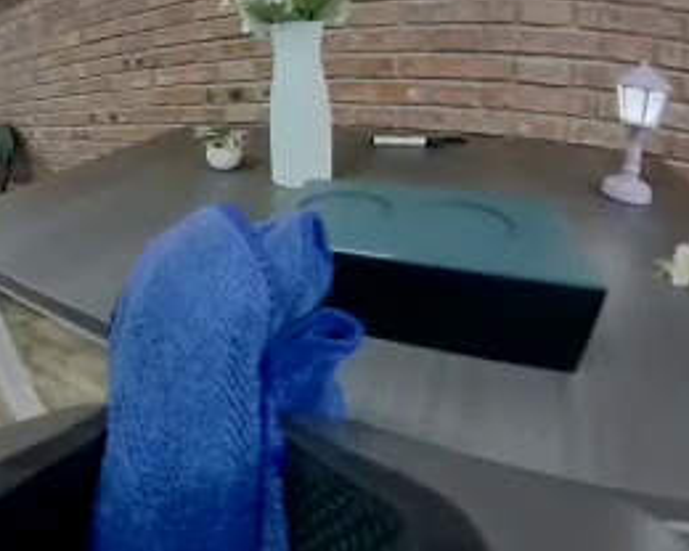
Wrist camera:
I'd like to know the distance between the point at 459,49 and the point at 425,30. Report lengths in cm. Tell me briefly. My estimate is 8.3cm.
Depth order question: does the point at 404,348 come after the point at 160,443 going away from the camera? yes
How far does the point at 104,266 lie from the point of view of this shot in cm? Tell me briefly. I'd say 36.6cm.
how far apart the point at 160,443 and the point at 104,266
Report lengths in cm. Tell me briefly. I get 36.1cm.
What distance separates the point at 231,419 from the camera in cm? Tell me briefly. About 8.1cm from the camera.
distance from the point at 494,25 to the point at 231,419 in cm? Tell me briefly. I'd say 93.8cm.
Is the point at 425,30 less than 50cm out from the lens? no
